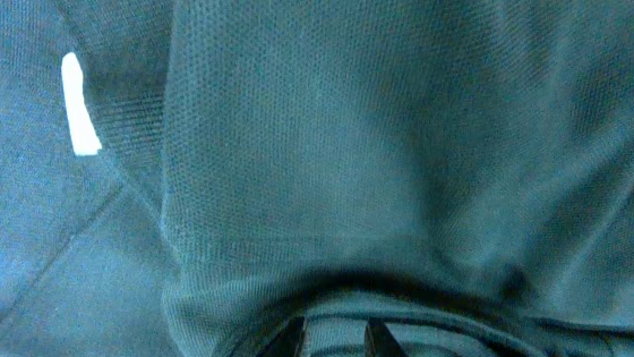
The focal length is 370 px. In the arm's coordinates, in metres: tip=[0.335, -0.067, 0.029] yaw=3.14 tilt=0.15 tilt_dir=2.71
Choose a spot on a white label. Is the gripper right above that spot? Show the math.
White label: pixel (86, 143)
Going straight down, the gripper lands at: (327, 273)
Gap right in the picture: about -0.065 m
Gap up in the picture: about 0.041 m
Picture right, in the arm's axes = (cos(yaw), sin(yaw)) = (cos(3.14), sin(3.14)) = (-1.000, 0.002)
Picture up, in the arm's axes = (-sin(yaw), cos(yaw)) = (-0.002, -1.000)
Move = gap right * picture right + gap up * picture up = -0.065 * (-1.000, 0.002) + 0.041 * (-0.002, -1.000) = (0.065, -0.041) m
New position = tip + move = (0.335, -0.067) + (0.065, -0.041) = (0.400, -0.108) m
Distance to move = sqrt(0.065^2 + (-0.041)^2) = 0.077 m
Lined up (within 0.02 m)? 0.077 >= 0.02, so no
